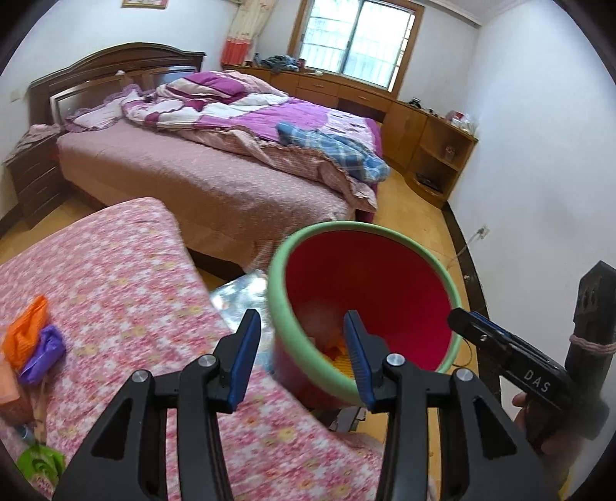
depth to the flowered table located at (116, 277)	20cm
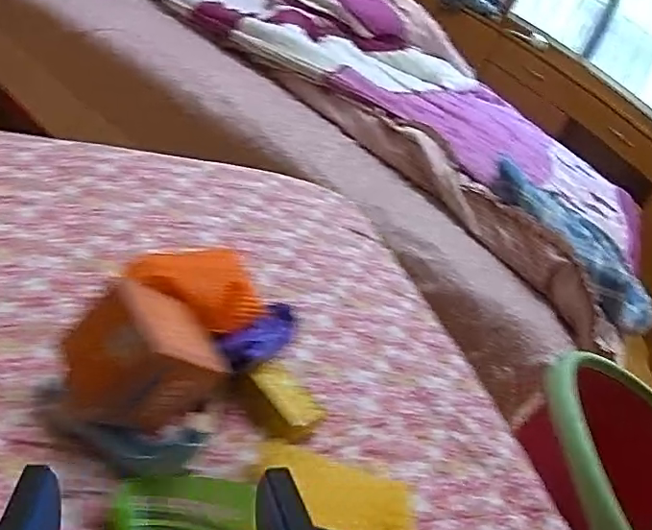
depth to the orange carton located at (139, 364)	21cm
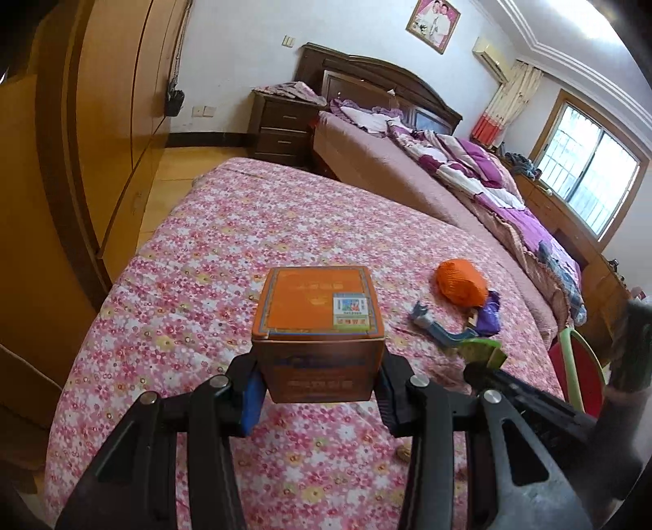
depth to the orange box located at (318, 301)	9cm
